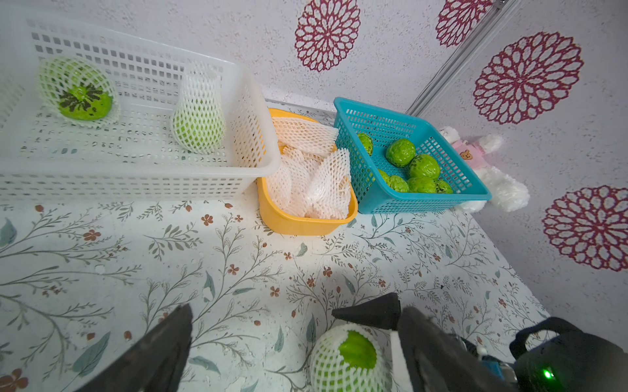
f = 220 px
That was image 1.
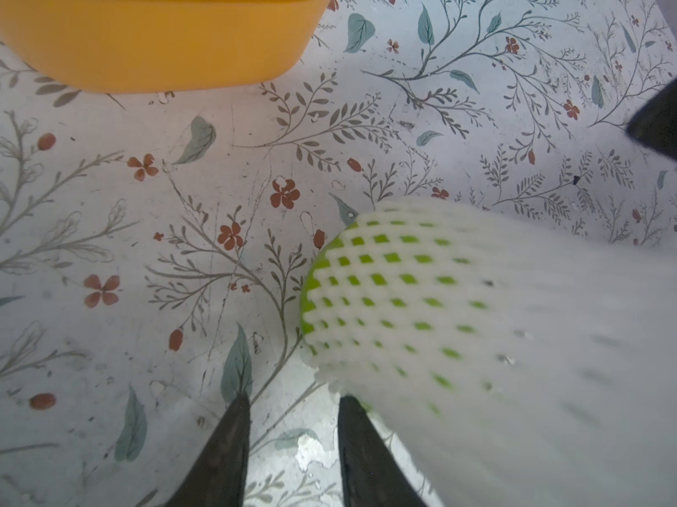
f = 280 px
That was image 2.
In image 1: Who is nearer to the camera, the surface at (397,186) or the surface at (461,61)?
surface at (397,186)

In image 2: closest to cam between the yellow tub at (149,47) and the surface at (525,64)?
yellow tub at (149,47)

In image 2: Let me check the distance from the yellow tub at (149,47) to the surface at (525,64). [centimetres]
27.1

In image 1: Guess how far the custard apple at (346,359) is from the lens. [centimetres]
21.7

